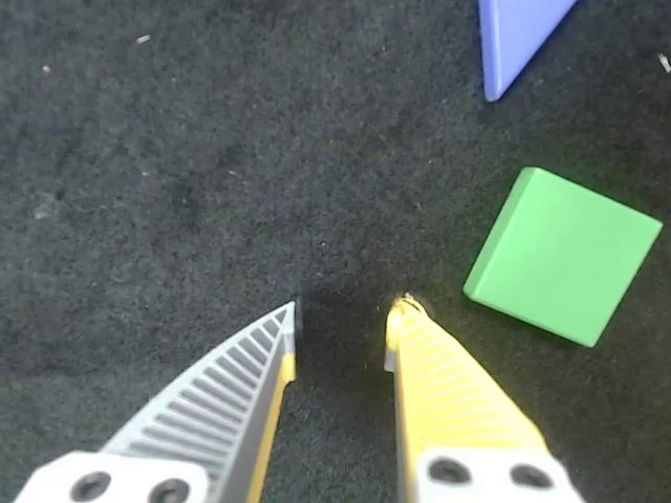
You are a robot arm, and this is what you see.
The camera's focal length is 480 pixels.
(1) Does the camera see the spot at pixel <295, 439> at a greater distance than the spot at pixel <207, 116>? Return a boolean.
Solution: True
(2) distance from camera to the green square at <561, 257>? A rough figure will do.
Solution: Around 5 inches
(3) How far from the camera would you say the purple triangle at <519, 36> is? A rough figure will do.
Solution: Around 5 inches
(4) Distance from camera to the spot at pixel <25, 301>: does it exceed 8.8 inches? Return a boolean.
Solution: False
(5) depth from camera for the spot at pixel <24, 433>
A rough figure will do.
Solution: Around 6 inches
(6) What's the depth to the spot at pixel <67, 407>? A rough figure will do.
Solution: Around 6 inches
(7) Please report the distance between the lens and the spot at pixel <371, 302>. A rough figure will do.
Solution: Around 6 inches
